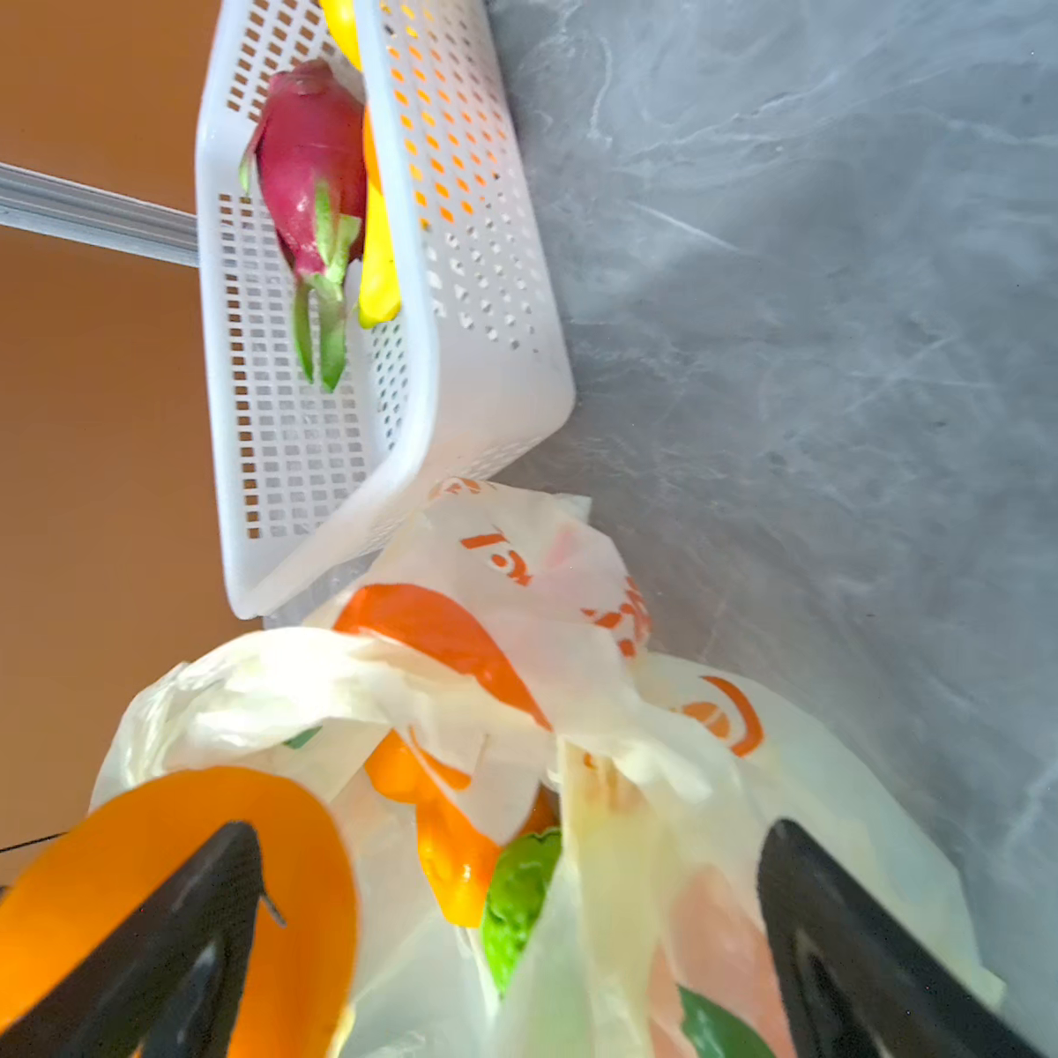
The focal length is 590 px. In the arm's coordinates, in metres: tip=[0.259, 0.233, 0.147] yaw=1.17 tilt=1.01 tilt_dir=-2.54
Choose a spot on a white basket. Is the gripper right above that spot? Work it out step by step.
White basket: at (453, 394)
Where the gripper would land: (866, 693)
Offset right in the picture: about -0.086 m
Offset up in the picture: about 0.086 m
Picture right, in the arm's axes = (cos(yaw), sin(yaw)) = (cos(1.17), sin(1.17)) = (0.390, 0.921)
Picture up, in the arm's axes = (-sin(yaw), cos(yaw)) = (-0.921, 0.390)
Move = offset right * picture right + offset up * picture up = -0.086 * (0.390, 0.921) + 0.086 * (-0.921, 0.390) = (-0.113, -0.046) m
New position = tip + move = (0.259, 0.233) + (-0.113, -0.046) = (0.146, 0.187) m
Distance to move = sqrt((-0.113)^2 + (-0.046)^2) = 0.122 m
Lined up (within 0.02 m)? 0.122 >= 0.02, so no
